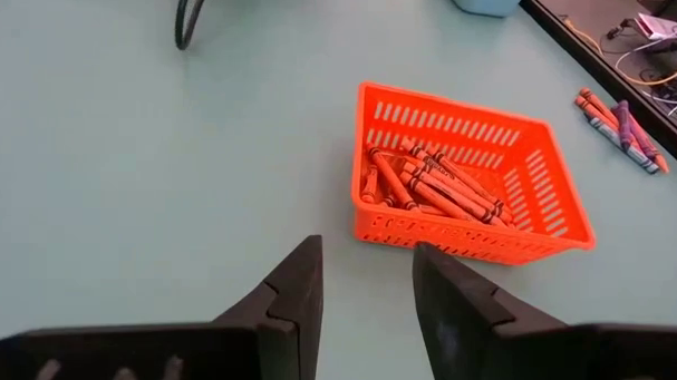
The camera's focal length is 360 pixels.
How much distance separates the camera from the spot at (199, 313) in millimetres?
Somewhere near 198 millimetres.
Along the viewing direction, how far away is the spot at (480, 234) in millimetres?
217 millimetres or so.
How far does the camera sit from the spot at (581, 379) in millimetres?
The spot at (581, 379) sits about 41 millimetres away.
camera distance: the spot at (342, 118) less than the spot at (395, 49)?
yes
